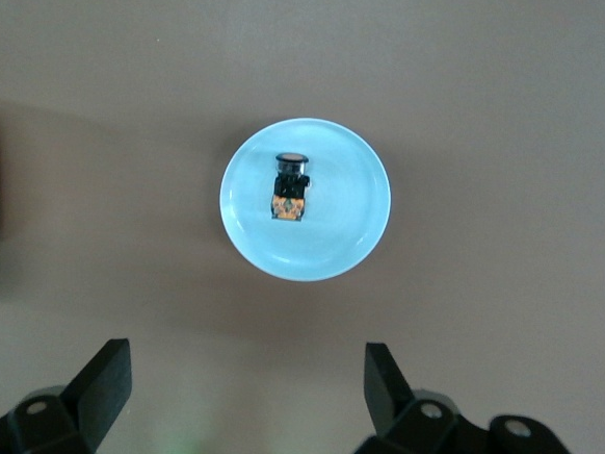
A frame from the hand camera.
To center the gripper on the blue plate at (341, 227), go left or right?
right
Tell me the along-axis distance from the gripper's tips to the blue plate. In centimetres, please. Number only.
29.7
